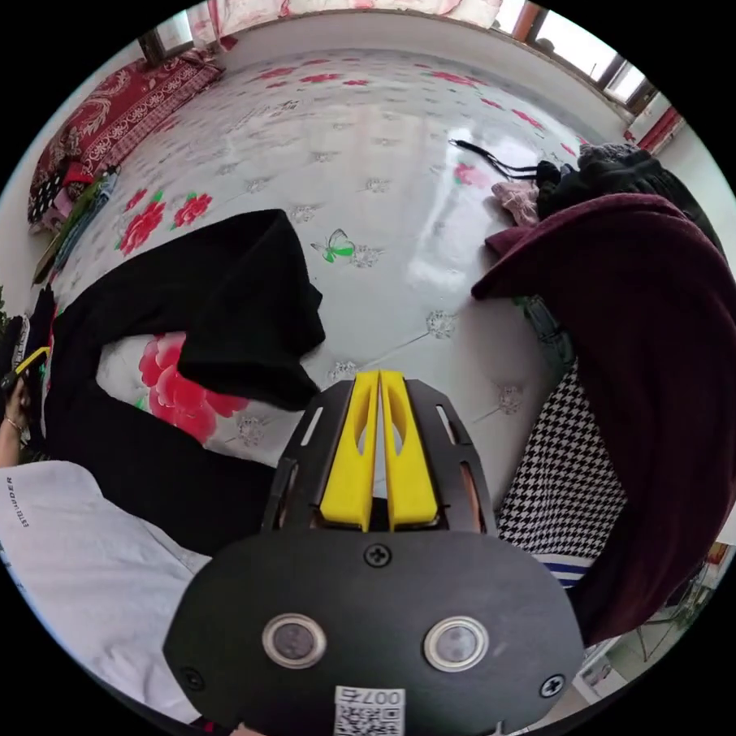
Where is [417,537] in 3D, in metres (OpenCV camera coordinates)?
(0.012, 0.040, 0.045)

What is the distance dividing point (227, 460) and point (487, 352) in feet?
1.092

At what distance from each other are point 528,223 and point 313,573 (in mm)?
447

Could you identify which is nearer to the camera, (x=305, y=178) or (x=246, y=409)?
(x=246, y=409)

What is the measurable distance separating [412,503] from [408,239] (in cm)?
30.3

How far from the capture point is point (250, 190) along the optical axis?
0.289 metres

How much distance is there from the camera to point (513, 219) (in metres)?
0.291

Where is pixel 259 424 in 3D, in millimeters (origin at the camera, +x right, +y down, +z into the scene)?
(-121, 62, 234)

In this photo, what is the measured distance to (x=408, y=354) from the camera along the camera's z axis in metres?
0.251

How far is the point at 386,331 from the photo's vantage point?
25.4cm

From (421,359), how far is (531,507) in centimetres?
21.3

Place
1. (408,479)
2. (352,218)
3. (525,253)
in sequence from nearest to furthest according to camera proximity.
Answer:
(408,479)
(525,253)
(352,218)

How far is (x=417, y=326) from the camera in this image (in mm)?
256

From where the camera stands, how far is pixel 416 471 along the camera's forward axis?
0.068 meters

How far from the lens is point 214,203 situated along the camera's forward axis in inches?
11.27

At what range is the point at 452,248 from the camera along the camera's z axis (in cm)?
27.5

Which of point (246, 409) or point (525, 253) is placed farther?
point (246, 409)

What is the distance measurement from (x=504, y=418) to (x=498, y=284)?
15.6 cm

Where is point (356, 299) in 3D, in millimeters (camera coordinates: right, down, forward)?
(-14, -79, 259)

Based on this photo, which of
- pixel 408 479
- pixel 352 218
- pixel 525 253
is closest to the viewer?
pixel 408 479

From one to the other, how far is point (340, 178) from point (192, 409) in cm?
39.7

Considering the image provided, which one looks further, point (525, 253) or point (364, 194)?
point (364, 194)

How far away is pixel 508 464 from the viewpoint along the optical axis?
23.5 centimetres
